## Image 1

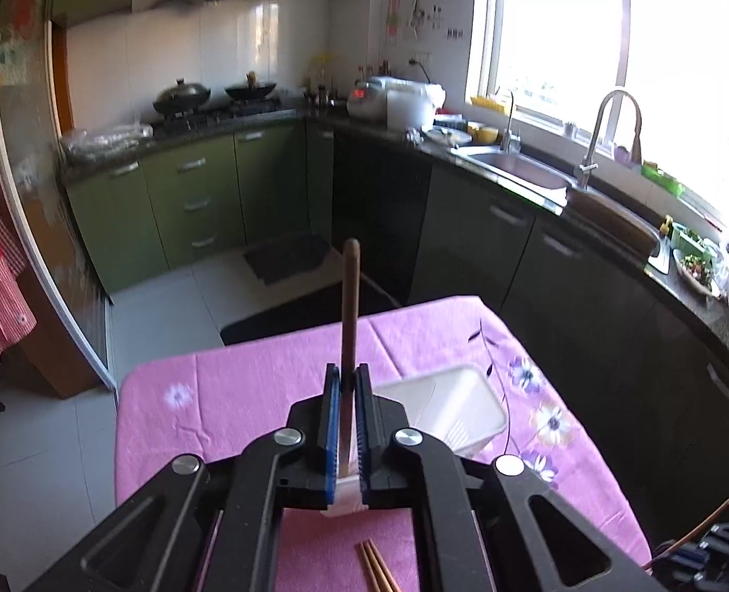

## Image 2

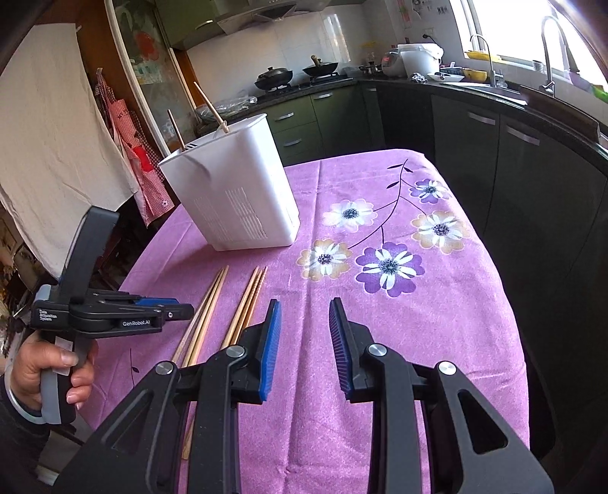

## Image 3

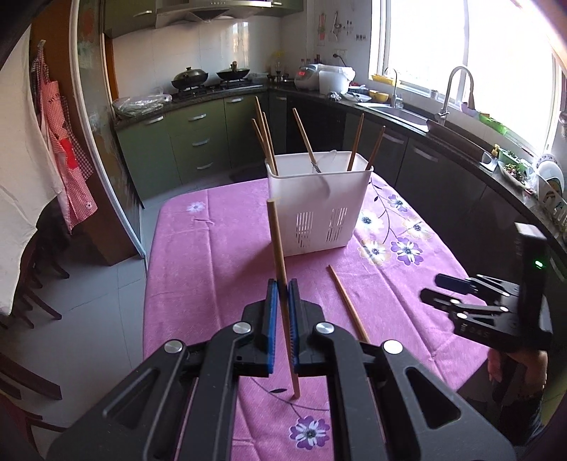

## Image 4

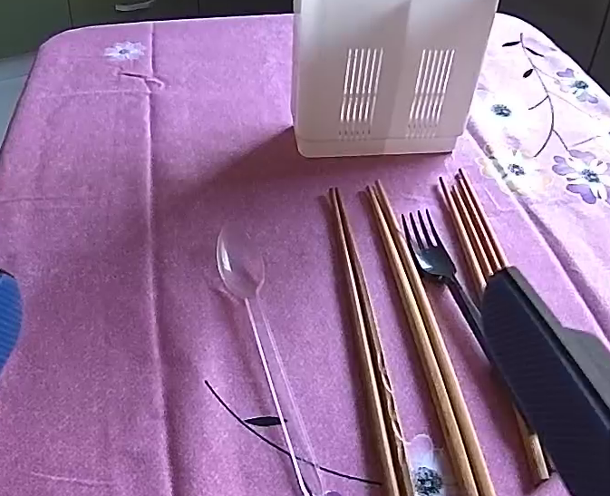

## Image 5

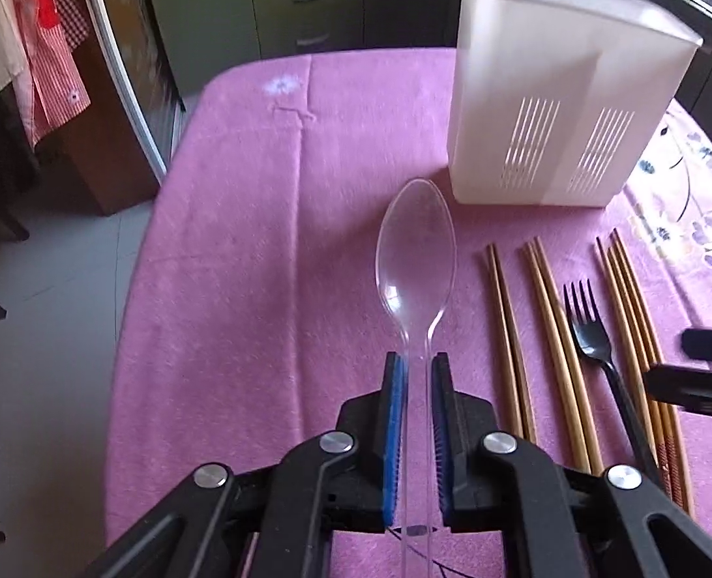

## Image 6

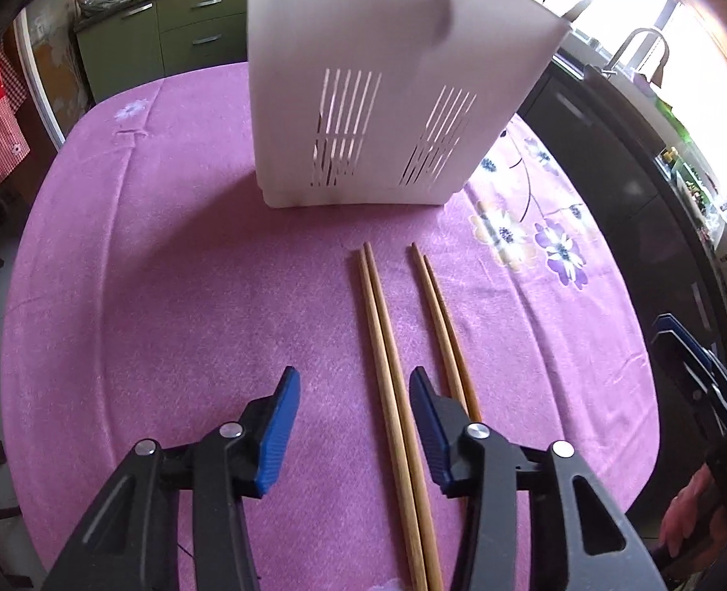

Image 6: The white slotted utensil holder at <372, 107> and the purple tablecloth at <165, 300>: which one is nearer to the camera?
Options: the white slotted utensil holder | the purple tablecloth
the white slotted utensil holder
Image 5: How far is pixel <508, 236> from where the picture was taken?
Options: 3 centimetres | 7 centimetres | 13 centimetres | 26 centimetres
26 centimetres
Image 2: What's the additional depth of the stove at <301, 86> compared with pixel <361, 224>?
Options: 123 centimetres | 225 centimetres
123 centimetres
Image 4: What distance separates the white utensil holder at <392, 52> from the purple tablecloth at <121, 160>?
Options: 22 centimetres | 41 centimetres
22 centimetres
